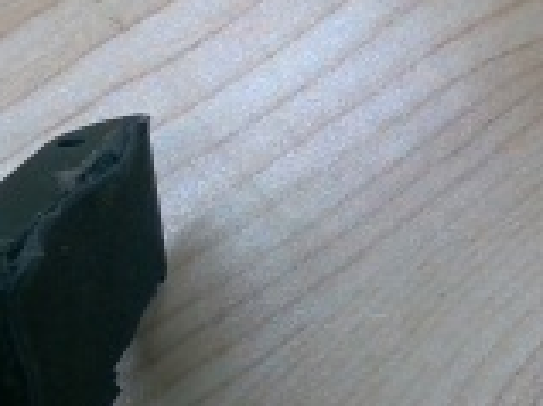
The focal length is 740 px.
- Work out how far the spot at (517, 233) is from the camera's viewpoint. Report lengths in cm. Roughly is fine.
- Relative to the camera, the spot at (517, 233) sits at a depth of 10 cm.
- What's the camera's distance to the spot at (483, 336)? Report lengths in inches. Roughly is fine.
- The spot at (483, 336) is at a depth of 4 in.
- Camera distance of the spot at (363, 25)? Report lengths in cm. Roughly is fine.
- The spot at (363, 25) has a depth from the camera of 12 cm.
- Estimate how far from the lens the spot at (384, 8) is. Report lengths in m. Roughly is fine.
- Seen from the camera, the spot at (384, 8) lies at a depth of 0.12 m.
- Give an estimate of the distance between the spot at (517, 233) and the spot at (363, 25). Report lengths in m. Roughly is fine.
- The distance of the spot at (517, 233) from the spot at (363, 25) is about 0.04 m.
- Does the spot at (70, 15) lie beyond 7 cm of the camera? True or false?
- True.
